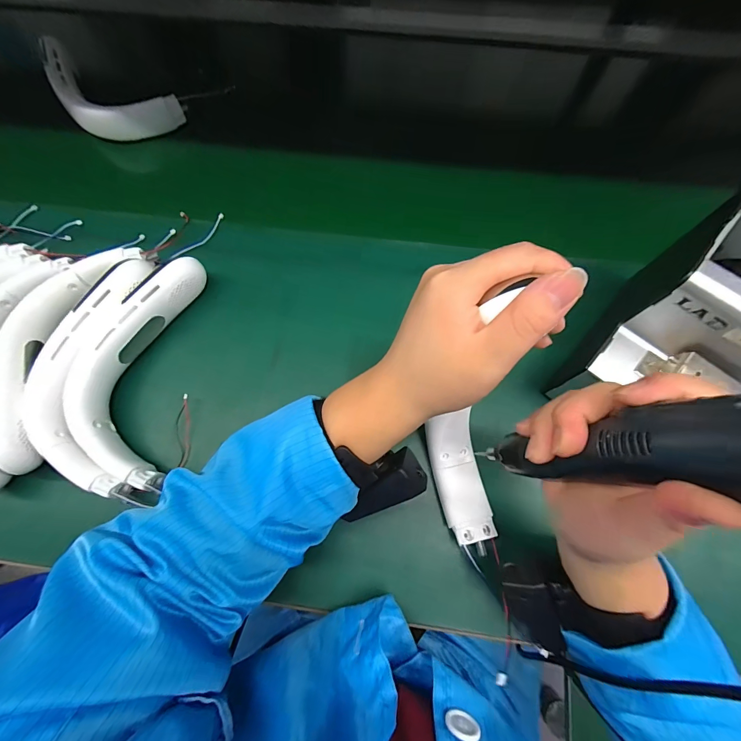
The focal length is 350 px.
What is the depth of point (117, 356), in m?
0.32
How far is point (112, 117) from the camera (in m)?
0.46
